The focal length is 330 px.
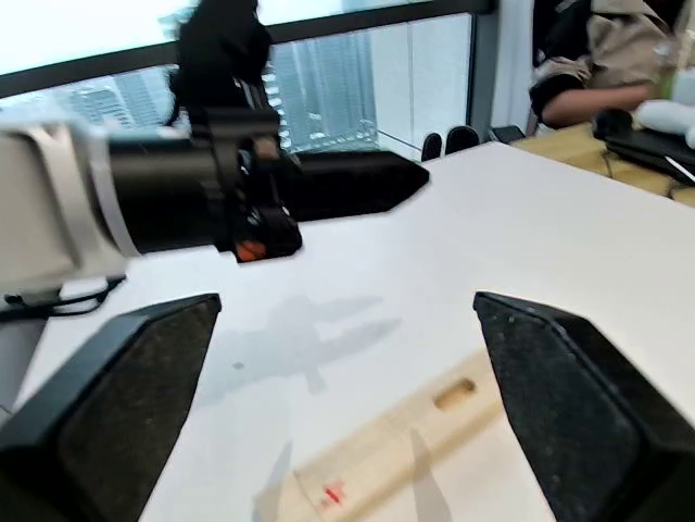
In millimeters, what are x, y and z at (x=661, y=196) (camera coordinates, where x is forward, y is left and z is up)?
(408, -393, 106)

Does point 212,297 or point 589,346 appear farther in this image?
point 212,297

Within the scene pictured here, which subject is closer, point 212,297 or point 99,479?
point 99,479

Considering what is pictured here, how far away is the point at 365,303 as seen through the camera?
1.028ft

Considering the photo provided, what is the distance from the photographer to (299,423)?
8.88 inches

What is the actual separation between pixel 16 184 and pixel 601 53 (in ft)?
3.826

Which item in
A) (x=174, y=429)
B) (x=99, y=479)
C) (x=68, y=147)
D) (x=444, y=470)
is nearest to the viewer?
(x=99, y=479)

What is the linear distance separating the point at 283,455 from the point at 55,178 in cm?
18.5

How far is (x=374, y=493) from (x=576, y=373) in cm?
14.7

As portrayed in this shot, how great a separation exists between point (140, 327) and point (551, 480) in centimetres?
8.8

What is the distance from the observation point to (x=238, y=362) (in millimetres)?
277

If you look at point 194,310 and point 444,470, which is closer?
point 194,310

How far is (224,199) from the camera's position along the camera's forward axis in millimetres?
130

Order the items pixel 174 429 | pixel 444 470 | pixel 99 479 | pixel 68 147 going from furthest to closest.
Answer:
pixel 444 470 → pixel 68 147 → pixel 174 429 → pixel 99 479

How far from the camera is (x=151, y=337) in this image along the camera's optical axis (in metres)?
0.068

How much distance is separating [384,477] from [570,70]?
42.19 inches

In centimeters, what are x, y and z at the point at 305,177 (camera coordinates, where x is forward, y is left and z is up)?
(13.8, 1.7, 4.4)

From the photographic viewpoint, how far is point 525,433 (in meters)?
0.075

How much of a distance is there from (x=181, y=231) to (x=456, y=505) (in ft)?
0.641

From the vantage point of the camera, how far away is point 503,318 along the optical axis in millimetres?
84

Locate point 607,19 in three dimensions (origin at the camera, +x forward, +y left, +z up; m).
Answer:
(0.801, -0.648, 0.653)

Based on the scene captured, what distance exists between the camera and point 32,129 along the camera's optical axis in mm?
108

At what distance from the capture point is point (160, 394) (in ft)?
0.228
